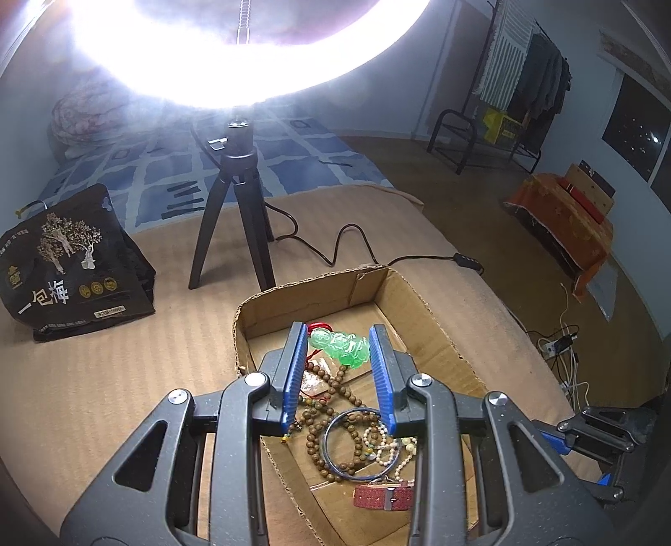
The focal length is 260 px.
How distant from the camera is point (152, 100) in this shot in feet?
1.83

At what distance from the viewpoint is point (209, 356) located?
23.1 centimetres

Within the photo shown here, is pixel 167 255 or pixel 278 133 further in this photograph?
pixel 278 133

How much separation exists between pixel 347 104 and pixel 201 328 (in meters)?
1.67

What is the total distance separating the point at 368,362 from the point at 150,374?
23.2 cm

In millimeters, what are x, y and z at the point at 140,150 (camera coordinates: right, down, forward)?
(-563, -329, 530)

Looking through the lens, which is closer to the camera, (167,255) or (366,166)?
(167,255)

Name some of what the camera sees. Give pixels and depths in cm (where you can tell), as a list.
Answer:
- green carved pendant [342,347]: 12.7 cm
- dark bangle [353,444]

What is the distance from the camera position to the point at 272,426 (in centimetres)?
6.5

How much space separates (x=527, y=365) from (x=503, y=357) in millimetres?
53

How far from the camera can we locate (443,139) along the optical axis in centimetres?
194.1

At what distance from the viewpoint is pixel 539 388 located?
0.25 m

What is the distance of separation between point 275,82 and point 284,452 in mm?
274

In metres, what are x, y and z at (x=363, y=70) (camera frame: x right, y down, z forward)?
(0.172, -1.247, 1.308)

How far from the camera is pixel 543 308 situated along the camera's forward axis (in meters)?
0.84

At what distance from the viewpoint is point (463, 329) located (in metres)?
0.31

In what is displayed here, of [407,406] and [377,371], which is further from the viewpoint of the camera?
[377,371]

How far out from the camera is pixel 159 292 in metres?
0.27
